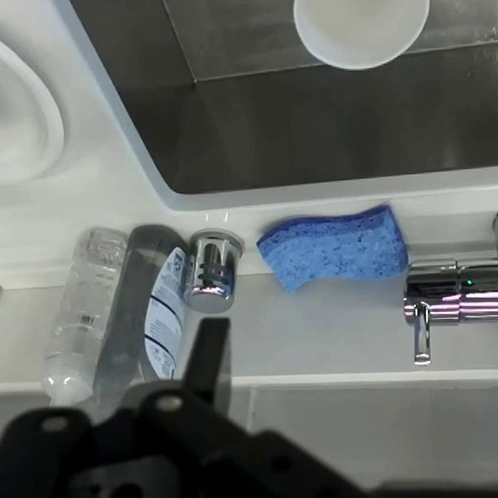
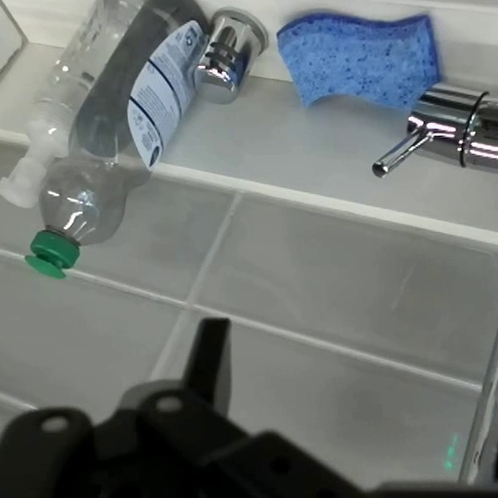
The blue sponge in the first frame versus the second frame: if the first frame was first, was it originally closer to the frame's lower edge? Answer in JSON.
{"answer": "yes"}
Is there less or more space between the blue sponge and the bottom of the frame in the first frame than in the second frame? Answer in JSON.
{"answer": "less"}
